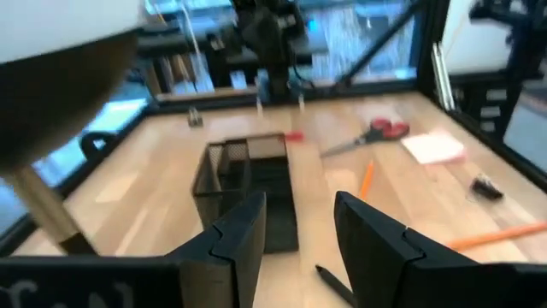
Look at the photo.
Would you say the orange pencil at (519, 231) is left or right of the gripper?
right
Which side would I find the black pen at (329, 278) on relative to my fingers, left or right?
right
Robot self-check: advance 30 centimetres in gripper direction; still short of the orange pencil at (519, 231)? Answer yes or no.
no
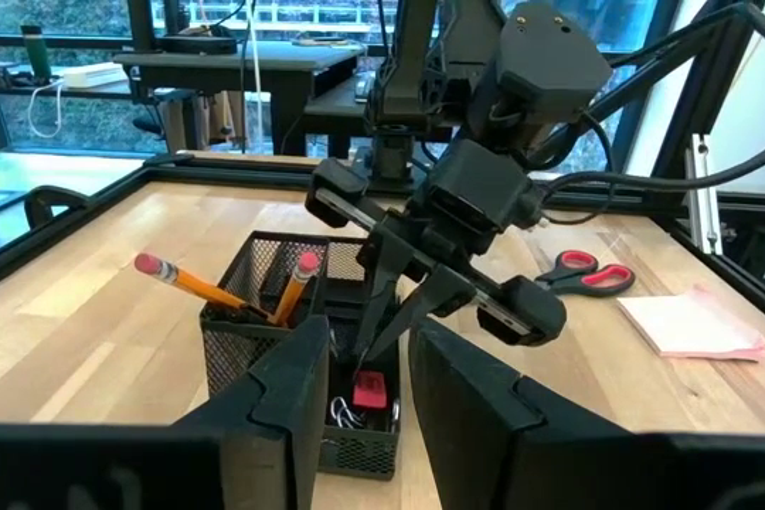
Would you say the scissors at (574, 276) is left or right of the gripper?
right
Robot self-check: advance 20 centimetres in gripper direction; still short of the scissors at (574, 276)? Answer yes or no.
yes
